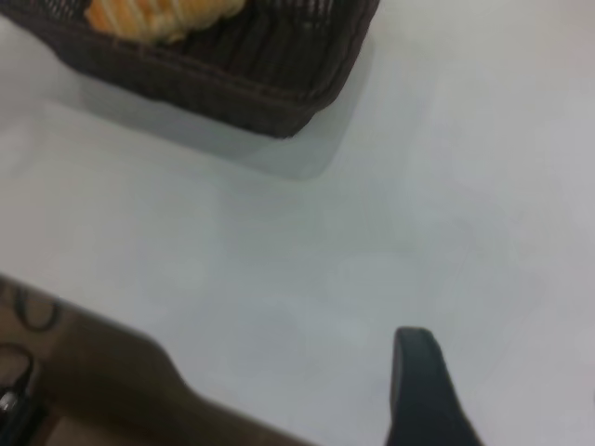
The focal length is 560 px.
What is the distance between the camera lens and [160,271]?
455mm

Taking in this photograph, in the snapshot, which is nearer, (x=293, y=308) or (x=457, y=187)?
(x=293, y=308)

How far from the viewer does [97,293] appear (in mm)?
445

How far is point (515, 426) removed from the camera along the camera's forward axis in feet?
1.36

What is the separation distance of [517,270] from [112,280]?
32.9 cm

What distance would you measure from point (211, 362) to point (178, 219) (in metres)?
0.13

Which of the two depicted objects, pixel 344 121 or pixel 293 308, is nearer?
pixel 293 308

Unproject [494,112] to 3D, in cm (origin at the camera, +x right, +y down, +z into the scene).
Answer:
(19.2, -11.0, 54.4)

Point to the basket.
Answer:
(279, 83)

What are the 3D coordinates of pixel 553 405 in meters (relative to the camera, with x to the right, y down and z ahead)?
(0.193, 0.132, 0.422)

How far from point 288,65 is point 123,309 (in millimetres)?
270

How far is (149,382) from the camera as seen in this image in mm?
1258

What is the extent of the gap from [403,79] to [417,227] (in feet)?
0.54

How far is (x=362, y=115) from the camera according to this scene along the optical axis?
536 mm

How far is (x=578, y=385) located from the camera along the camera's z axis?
0.43 m

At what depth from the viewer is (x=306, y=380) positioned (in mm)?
421

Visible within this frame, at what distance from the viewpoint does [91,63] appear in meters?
0.48

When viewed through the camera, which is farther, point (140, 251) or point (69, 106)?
point (69, 106)
